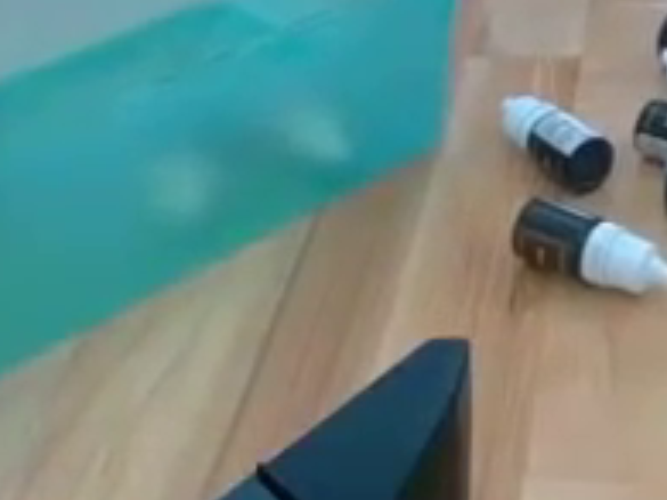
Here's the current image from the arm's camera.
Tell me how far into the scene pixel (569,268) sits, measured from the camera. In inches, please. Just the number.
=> 12.0
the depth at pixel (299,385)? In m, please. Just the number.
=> 0.300
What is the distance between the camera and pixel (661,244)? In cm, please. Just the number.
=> 31.8
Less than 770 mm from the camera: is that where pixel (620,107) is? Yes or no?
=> Yes.
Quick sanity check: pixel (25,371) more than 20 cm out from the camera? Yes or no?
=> Yes.
